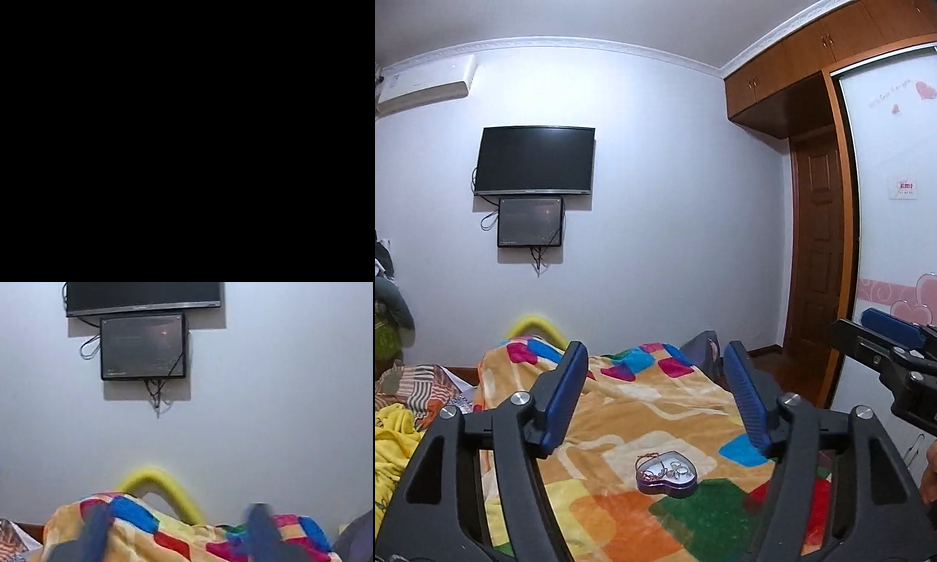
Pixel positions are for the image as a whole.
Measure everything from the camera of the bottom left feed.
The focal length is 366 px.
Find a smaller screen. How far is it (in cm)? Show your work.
Location: (143, 347)
Endpoints: (100, 348), (184, 345)
Apparent span = √((184 − 100)² + (348 − 345)²) = 84 px
True span ≈ 38.3 cm
Distance = focal length × true span ÷ apparent span = 366 × 38.3 ÷ 84 = 166.9 cm
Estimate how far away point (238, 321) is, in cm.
160.2
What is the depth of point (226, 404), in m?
1.659
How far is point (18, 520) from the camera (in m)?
1.889
